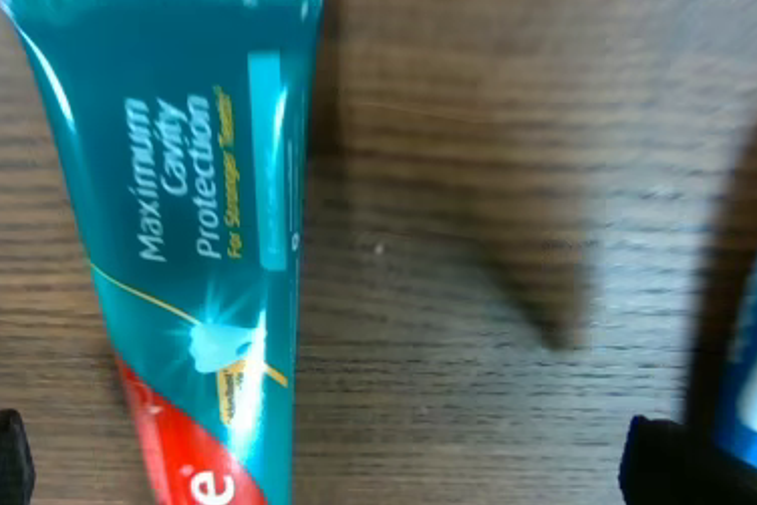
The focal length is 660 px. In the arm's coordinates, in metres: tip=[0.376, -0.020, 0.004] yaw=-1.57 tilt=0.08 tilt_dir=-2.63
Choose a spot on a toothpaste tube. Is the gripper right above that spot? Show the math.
Toothpaste tube: pixel (168, 23)
Spot straight below the gripper: (337, 366)
Error right in the image: about -0.020 m
Error up in the image: about 0.059 m
Image right, in the arm's axes = (cos(yaw), sin(yaw)) = (cos(-1.57), sin(-1.57)) = (0.001, -1.000)
Image up, in the arm's axes = (-sin(yaw), cos(yaw)) = (1.000, 0.001)
Move = error right * image right + error up * image up = -0.020 * (0.001, -1.000) + 0.059 * (1.000, 0.001) = (0.059, 0.020) m
Target = tip + move = (0.376, -0.020) + (0.059, 0.020) = (0.435, 0.000) m
Length of the move = sqrt(0.059^2 + 0.020^2) = 0.062 m
Lined up (within 0.02 m)? 0.062 >= 0.02, so no
